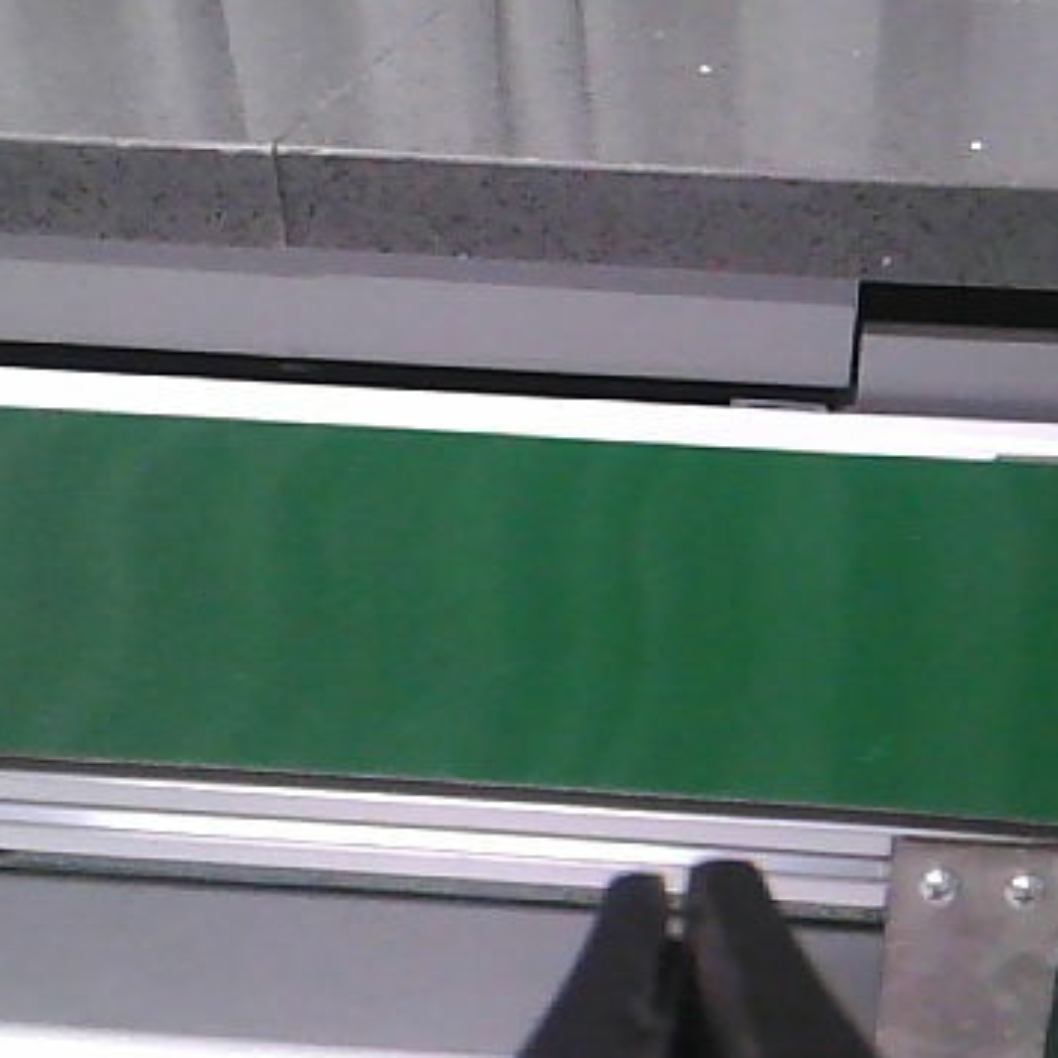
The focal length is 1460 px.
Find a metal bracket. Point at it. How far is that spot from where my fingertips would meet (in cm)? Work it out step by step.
Where the fingertips would meet: pixel (710, 982), depth ≈ 11.7 cm
Metal bracket: pixel (976, 910), depth ≈ 27.5 cm
Forward = object depth − fingertip depth = 27.5 − 11.7 = 15.8 cm
Right of the fingertips ≈ 5.4 cm
Down from the fingertips ≈ 3.0 cm
Distance = √(forward² + right² + down²) = √(15.8² + 5.4² + 3.0²) = 17.0 cm
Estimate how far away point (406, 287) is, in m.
0.577
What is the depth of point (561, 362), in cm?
59.2
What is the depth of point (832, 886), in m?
0.279
